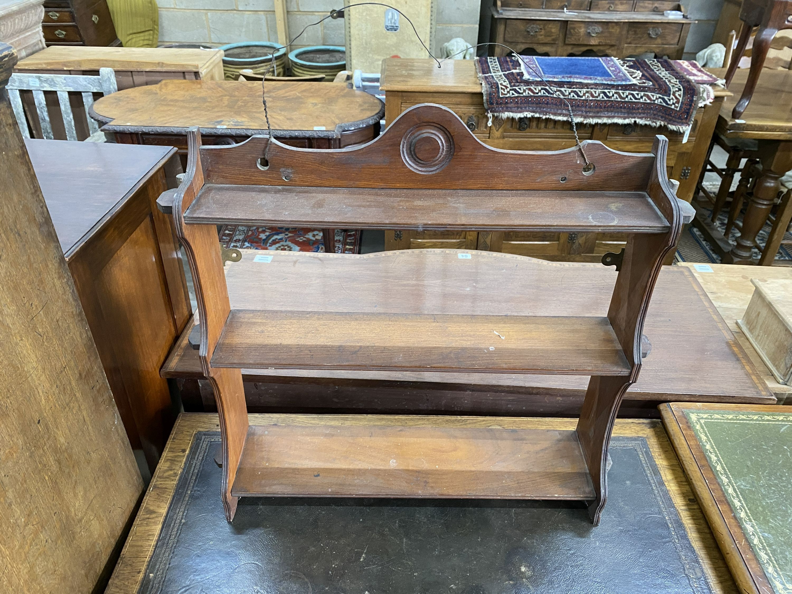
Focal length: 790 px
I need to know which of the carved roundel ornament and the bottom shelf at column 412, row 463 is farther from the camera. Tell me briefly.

The bottom shelf, by depth.

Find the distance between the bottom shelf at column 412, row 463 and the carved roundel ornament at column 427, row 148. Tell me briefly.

Looks like 21.4 inches.

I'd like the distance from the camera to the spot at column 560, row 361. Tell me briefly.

About 45.5 inches from the camera.

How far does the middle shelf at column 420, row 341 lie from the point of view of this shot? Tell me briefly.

Roughly 47.2 inches.

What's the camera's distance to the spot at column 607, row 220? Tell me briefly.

About 40.9 inches.

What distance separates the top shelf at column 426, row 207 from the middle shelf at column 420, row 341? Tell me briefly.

Close to 8.9 inches.

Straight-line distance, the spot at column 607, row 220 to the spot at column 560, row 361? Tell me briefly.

Straight line: 9.1 inches.

